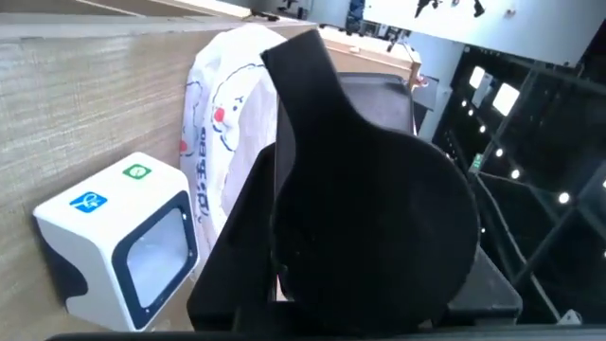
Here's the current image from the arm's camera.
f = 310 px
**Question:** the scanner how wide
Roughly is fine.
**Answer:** Approx. 10 centimetres

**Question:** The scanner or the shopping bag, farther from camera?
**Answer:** The shopping bag

